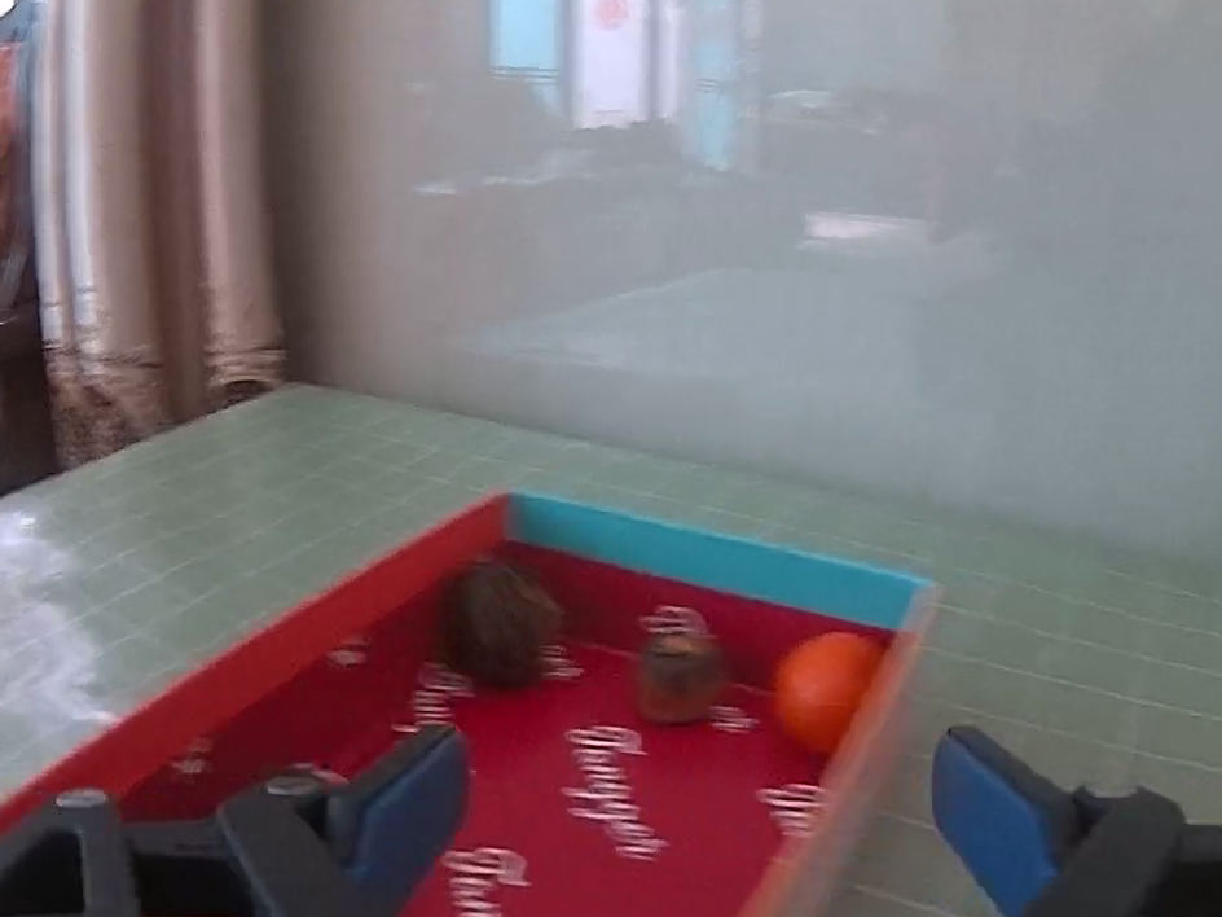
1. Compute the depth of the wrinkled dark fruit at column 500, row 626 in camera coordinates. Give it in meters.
0.330
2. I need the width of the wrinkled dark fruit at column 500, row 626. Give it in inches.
1.9
